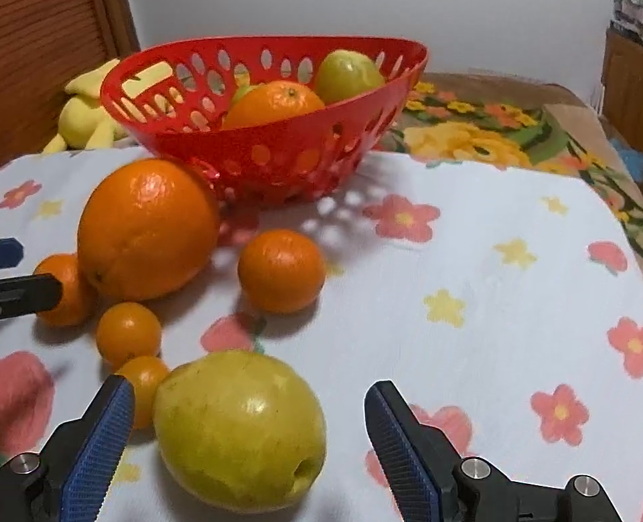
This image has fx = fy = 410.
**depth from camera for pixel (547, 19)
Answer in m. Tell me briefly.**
Maybe 1.563 metres.

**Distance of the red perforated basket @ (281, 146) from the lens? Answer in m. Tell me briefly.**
Maybe 0.215 metres.

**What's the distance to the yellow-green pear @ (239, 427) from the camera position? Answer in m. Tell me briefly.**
About 0.118 metres from the camera.

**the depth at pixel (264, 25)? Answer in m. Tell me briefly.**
Somewhere near 1.865 metres.

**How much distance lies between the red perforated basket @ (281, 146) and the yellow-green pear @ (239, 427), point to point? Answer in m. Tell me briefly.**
Straight line: 0.149 metres.

